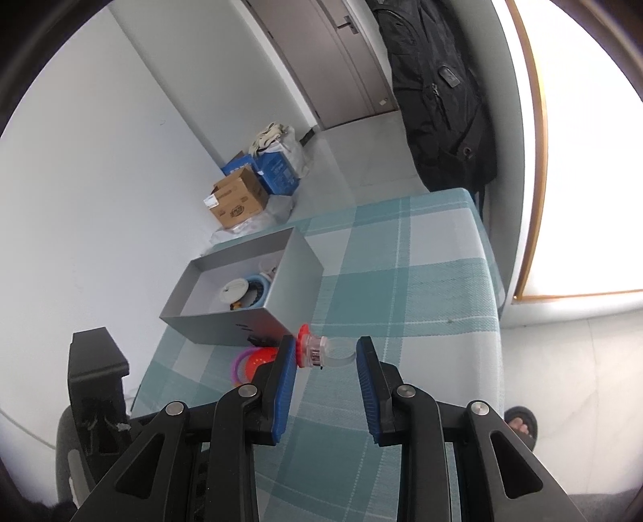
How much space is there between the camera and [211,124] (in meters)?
1.199

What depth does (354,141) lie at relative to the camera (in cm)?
168.9

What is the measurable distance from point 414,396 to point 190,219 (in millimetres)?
1323

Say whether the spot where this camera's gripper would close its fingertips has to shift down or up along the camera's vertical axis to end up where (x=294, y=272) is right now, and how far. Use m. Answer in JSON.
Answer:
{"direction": "up", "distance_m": 0.043}

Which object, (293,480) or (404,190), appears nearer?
(293,480)

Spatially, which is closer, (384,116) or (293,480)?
(293,480)

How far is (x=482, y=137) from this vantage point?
301 millimetres

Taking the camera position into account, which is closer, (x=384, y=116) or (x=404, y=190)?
(x=404, y=190)

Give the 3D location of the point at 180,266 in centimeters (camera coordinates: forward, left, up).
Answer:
(106.7, 72.7, 6.4)

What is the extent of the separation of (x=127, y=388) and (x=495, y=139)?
145.4 cm

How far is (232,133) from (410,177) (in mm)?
1177

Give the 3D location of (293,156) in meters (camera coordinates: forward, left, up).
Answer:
(1.465, 0.225, 0.795)

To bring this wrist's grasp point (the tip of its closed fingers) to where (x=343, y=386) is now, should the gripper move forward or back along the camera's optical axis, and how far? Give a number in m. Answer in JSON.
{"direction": "forward", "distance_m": 0.045}

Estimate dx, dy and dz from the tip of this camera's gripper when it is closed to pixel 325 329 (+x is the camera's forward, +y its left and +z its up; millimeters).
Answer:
(89, 3, -9)

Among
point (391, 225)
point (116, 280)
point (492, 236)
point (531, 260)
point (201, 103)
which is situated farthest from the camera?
point (201, 103)

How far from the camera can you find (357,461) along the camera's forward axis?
132 mm

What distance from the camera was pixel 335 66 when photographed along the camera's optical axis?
65.88 inches

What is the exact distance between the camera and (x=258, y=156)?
136.8 cm

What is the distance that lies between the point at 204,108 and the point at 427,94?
1.479 m

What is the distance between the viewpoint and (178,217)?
41.32 inches

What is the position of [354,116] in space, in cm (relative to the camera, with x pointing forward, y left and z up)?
(208.7, -26.5, 162.4)

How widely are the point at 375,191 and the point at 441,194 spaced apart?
35.98 inches

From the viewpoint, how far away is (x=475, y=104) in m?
0.270

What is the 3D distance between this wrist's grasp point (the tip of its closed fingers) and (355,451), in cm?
8.2

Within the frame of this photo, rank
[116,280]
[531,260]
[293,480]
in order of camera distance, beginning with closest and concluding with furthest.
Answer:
1. [293,480]
2. [531,260]
3. [116,280]

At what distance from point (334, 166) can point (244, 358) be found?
59.55 inches

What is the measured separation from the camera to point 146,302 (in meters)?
0.901
